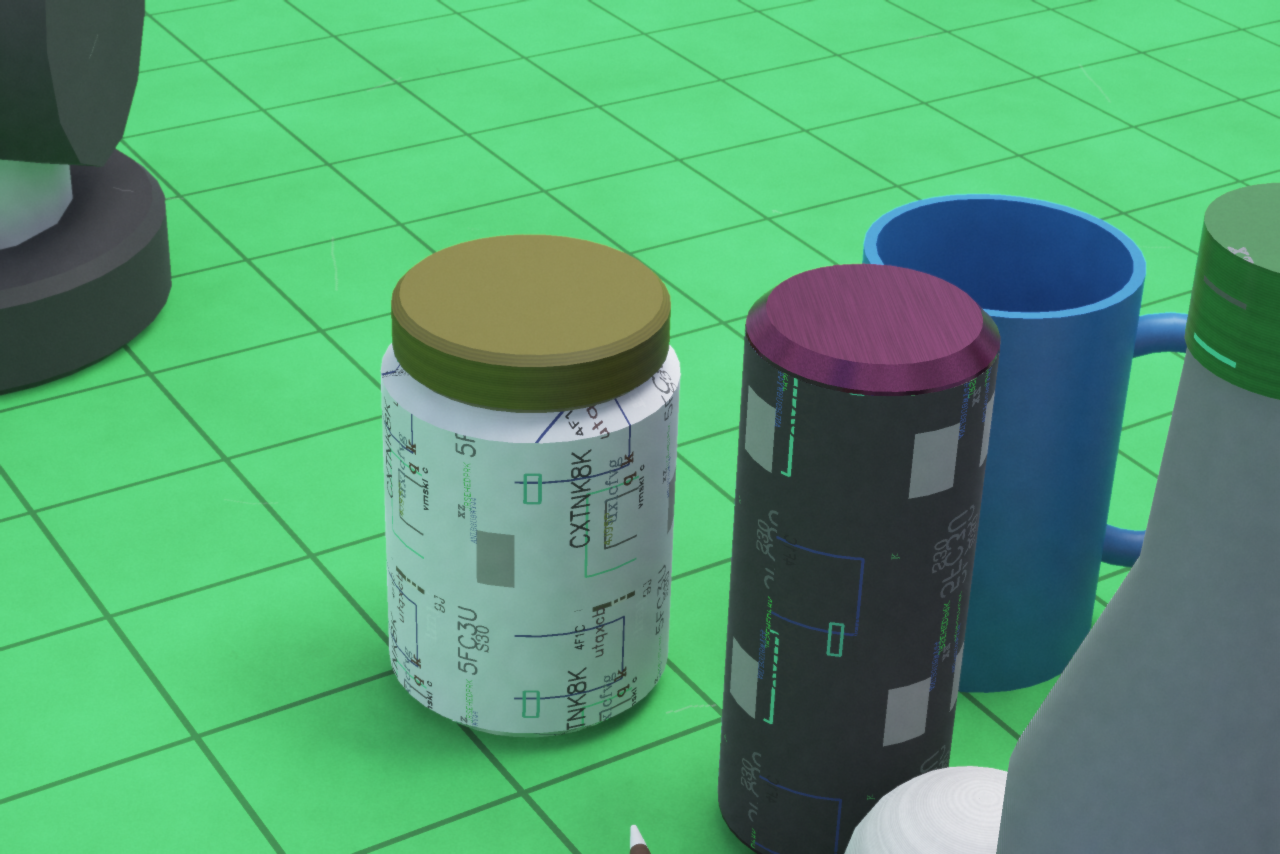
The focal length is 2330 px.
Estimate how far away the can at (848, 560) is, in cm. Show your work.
Physical size ≈ 5.2 cm
Opposite edges: (731, 553), (972, 568)
Size in pixels = √((972 - 731)² + (568 - 553)²) = 241 px
Depth = focal length × physical size / size in pixels = 2330 × 5.2 / 241 = 50.3 cm
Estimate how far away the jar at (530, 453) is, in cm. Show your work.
Physical size ≈ 12.2 cm
Opposite edges: (530, 234), (530, 736)
Size in pixels = 736 - 234 = 502 px
Depth = focal length × physical size / size in pixels = 2330 × 12.2 / 502 = 56.6 cm
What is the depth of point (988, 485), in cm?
56.2
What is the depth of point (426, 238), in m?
0.811
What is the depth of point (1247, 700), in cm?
31.1
